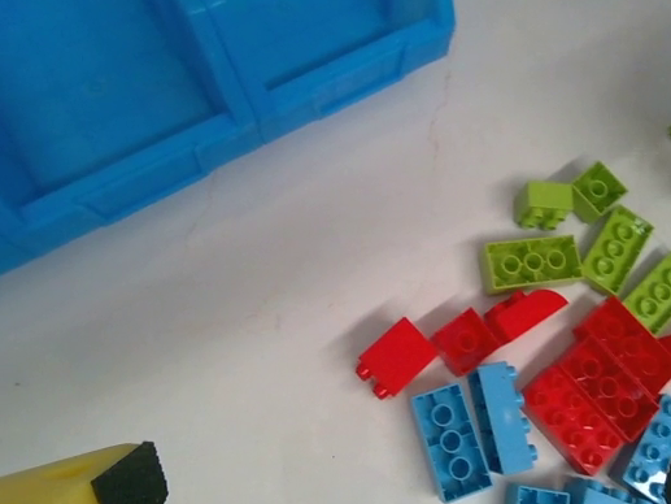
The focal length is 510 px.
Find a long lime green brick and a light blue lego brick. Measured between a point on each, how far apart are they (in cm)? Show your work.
Long lime green brick: at (654, 302), depth ≈ 35.3 cm
Light blue lego brick: at (461, 474), depth ≈ 30.0 cm
Difference across the image ≈ 17.2 cm
Depth difference = 35.3 - 30.0 = 5.3 cm
Total distance = sqrt(difference across the image^2 + depth difference^2) = sqrt(17.2^2 + 5.3^2) = 18.0 cm
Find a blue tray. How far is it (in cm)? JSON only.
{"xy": [135, 78], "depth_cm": 36.6}
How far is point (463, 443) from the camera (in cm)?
30.8
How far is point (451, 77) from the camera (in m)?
0.401
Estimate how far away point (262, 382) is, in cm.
32.1
